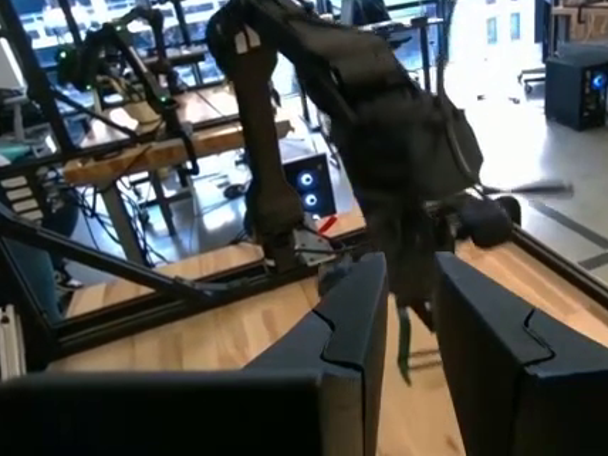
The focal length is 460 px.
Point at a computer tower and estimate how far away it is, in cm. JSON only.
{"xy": [576, 73], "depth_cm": 331.6}
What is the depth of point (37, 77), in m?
1.486
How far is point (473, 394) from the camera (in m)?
0.075
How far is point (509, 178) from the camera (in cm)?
290.6
